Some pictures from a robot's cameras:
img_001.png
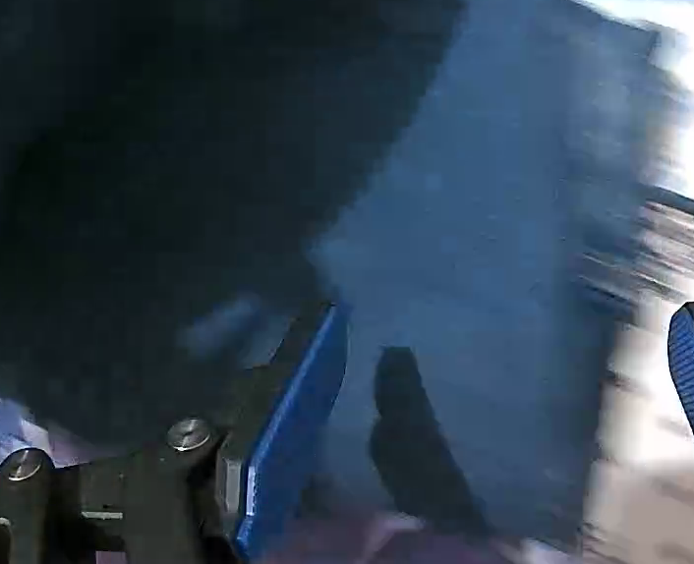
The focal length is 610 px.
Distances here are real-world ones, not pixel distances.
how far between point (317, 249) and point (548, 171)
81 millimeters
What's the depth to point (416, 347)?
180 millimeters
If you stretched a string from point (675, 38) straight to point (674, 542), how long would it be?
197 millimeters
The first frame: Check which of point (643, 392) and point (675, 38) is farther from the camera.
point (675, 38)
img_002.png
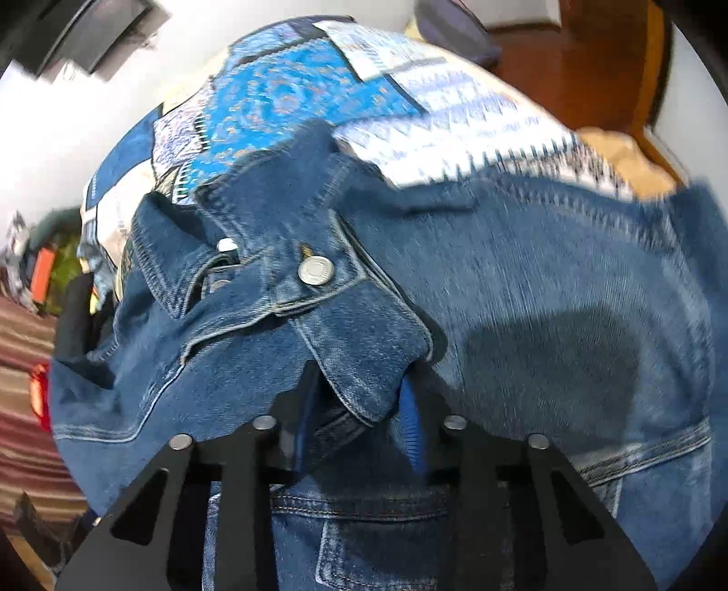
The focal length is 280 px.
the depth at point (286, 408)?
85 millimeters
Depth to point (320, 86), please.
262 millimeters
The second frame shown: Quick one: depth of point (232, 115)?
278 millimeters
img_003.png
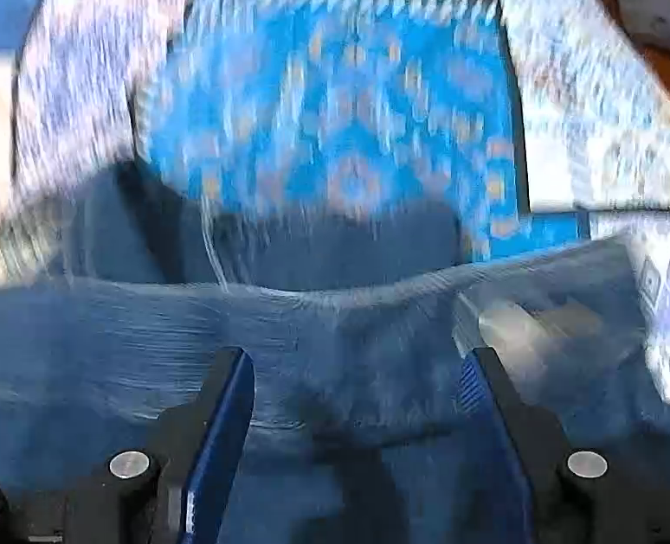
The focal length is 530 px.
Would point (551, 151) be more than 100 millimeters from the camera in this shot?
yes
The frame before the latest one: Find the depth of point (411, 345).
108 millimeters
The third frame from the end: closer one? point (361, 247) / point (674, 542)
point (674, 542)
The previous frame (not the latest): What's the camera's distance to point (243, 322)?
126 millimeters
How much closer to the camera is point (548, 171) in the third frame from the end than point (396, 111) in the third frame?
106 millimeters
